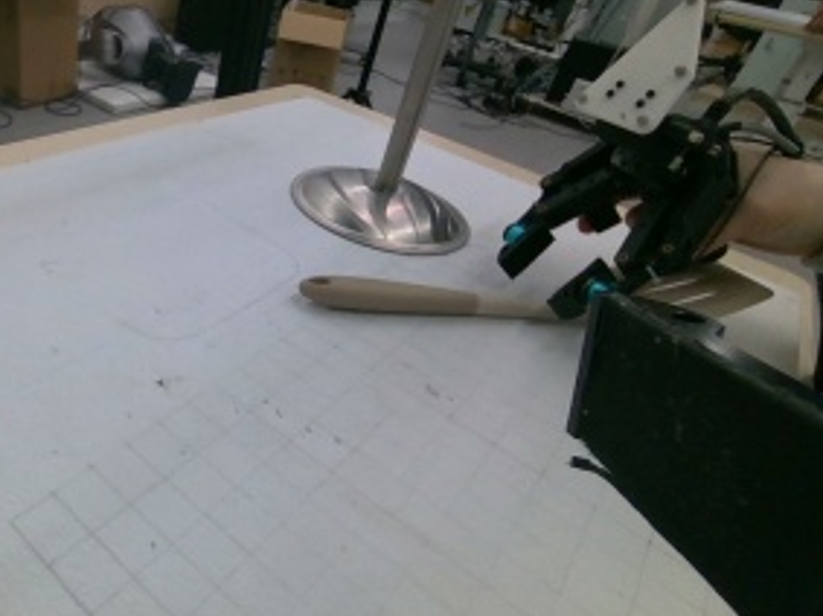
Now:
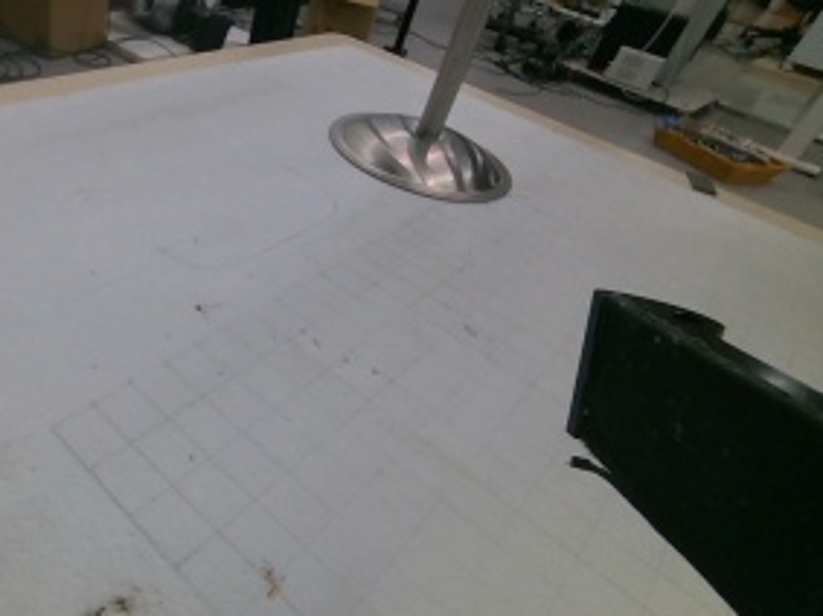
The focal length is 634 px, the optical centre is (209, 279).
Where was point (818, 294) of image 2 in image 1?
[766, 332]
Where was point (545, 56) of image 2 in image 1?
[504, 90]
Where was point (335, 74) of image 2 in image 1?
[296, 127]
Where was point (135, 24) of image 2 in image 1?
[105, 72]
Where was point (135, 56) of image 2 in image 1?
[105, 103]
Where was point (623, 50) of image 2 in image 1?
[578, 83]
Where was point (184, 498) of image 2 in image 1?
[146, 591]
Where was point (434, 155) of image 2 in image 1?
[394, 208]
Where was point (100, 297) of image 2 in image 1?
[61, 377]
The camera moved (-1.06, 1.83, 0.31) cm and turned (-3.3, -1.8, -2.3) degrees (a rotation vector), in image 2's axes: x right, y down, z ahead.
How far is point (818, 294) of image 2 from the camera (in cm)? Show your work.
Same point in image 1: (766, 332)
Lens distortion: small
Corrected for the turn = (766, 332) rotated by (3.3, 1.8, 2.3) degrees = (798, 320)
Disparity in y = 320 - 294 = 26 px
Pixels from centre = 320 - 279 = 41 px
Depth = (focal length * move down - pixels from centre * move ahead) / disparity = (634 * 1.83 - 41 * 0.31) / 26 = (1160.22 - 12.71) / 26 = 1147.51 / 26 = 44.1 cm
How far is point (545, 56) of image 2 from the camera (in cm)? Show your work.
Same point in image 1: (504, 90)
Lens distortion: small
Corrected for the turn = (504, 90) rotated by (3.3, 1.8, 2.3) degrees = (543, 59)
Disparity in y = 59 - 56 = 3 px, too small to triangulate
Depth: about 325.0 cm
